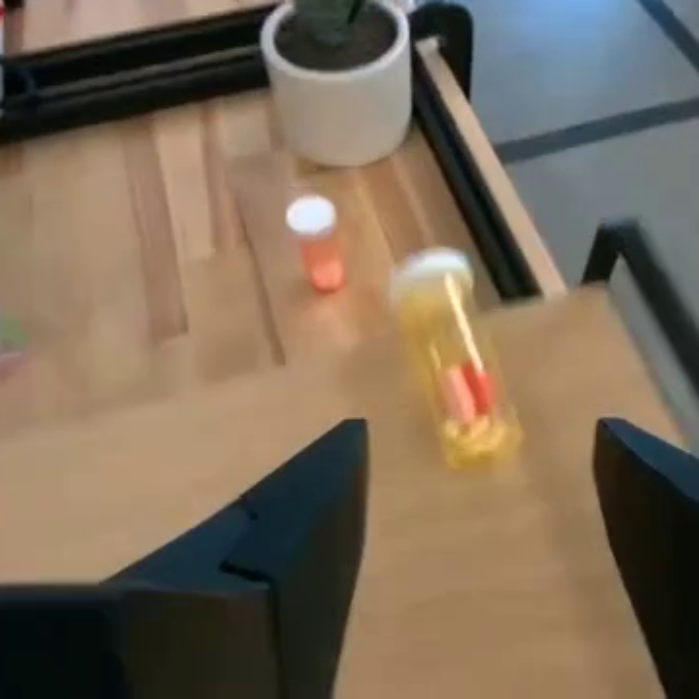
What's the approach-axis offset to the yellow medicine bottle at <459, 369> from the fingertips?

8.5 centimetres

